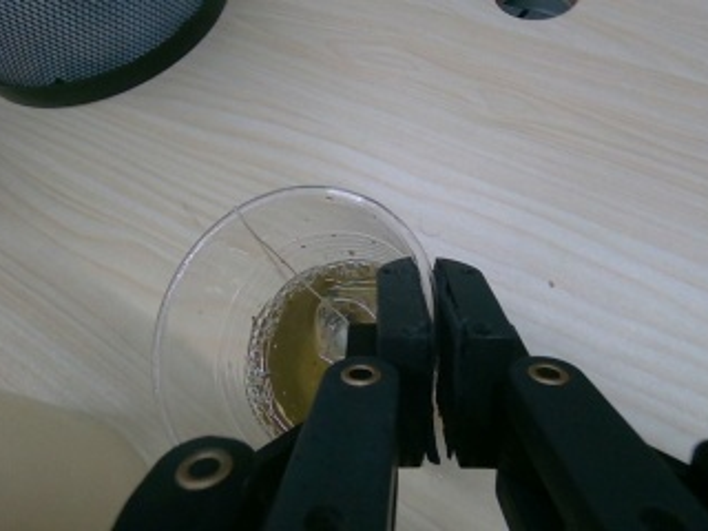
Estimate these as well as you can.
Could you tell me how far apart the point at (563, 100) and the point at (545, 51) really are? In centimetres, please. around 3.7 cm
Out of the point at (563, 100) and the point at (370, 394), which is closer in? the point at (370, 394)
Report the depth value at the point at (34, 87). In centimetres, please. around 30.0 cm
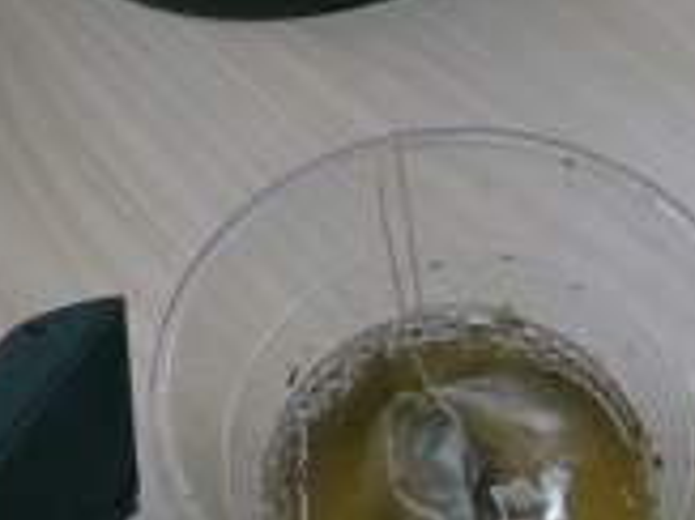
Could you tell me how far apart the point at (108, 517) and the tea bag at (449, 475) really are? In centimetres, please. around 6.3 cm
Report the depth value at the point at (620, 245). In centimetres, please. around 13.6 cm
